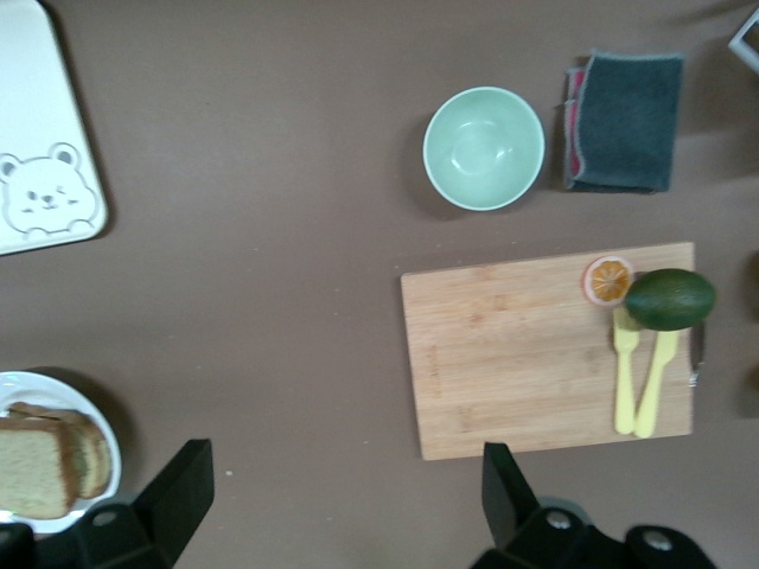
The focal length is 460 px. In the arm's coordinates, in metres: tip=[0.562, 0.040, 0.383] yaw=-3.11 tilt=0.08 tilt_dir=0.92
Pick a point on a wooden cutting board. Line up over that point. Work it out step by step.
Wooden cutting board: at (512, 355)
Going straight down, the gripper lands at: (385, 279)
Offset right in the image ≈ 0.149 m
Offset up in the image ≈ -0.089 m
Image right, in the arm's axes = (cos(yaw), sin(yaw)) = (cos(-3.11), sin(-3.11)) = (-1.000, -0.032)
Image up, in the arm's axes = (-sin(yaw), cos(yaw)) = (0.032, -1.000)
Move = offset right × image right + offset up × image up = 0.149 × (-1.000, -0.032) + (-0.089) × (0.032, -1.000) = (-0.152, 0.084) m
New position = tip + move = (0.562, 0.040) + (-0.152, 0.084) = (0.410, 0.124) m
Length of the move = √((-0.152)² + 0.084²) = 0.174 m
Already lined up (within 0.02 m)? 0.174 ≥ 0.02, so no
